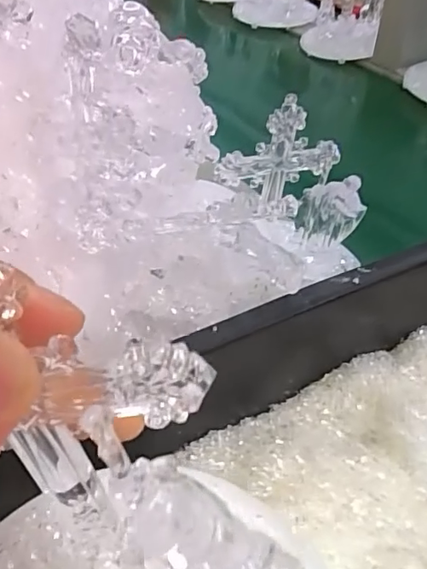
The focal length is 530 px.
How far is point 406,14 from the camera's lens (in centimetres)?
61.9

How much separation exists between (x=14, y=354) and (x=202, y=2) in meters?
0.941

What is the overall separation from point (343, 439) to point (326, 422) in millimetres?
13

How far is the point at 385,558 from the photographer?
0.804ft

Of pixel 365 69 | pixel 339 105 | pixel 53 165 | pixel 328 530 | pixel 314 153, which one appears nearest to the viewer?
pixel 328 530

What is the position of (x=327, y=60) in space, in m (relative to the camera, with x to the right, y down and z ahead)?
(0.155, -0.304, 0.733)

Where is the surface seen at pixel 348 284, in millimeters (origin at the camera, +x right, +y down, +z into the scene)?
(67, 0, 271)

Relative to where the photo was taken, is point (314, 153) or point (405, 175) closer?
point (314, 153)

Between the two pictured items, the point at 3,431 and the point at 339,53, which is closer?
the point at 3,431

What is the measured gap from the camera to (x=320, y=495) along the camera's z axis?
0.254m

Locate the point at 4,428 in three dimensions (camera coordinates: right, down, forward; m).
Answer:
(-0.041, 0.028, 0.103)

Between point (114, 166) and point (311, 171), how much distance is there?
14.9 cm

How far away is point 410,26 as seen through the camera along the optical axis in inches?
24.84

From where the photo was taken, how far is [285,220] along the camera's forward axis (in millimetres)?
387

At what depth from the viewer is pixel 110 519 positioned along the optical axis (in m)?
0.150

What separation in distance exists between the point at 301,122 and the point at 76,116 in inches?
5.79

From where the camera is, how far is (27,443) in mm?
133

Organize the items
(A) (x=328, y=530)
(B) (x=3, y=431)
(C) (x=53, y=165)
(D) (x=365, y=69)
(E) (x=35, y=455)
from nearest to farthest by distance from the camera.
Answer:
1. (B) (x=3, y=431)
2. (E) (x=35, y=455)
3. (A) (x=328, y=530)
4. (C) (x=53, y=165)
5. (D) (x=365, y=69)

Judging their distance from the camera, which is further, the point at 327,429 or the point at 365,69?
the point at 365,69

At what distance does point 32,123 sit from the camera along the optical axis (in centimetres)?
25.7

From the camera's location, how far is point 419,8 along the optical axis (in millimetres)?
618

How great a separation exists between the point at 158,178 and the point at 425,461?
204 mm

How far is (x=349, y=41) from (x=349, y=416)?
59.1cm
